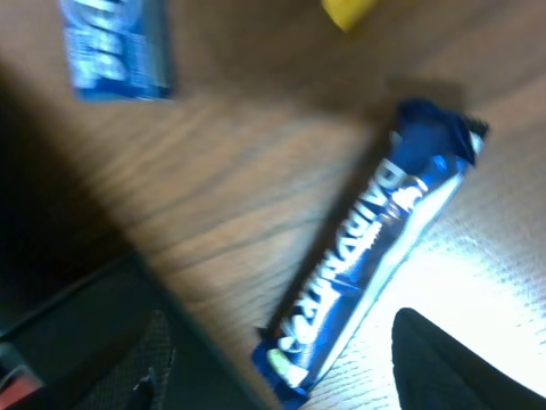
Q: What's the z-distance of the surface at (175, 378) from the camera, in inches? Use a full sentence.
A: The surface at (175, 378) lies at roughly 6.9 in from the camera.
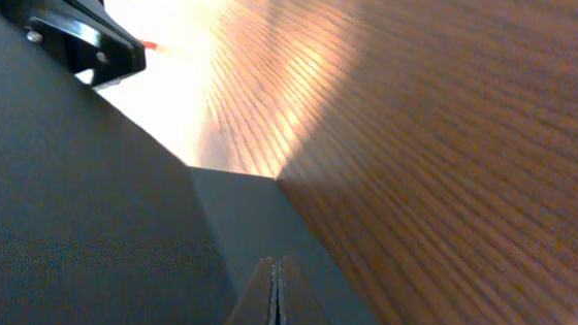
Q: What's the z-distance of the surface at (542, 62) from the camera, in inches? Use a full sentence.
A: The surface at (542, 62) lies at roughly 5.7 in from the camera.
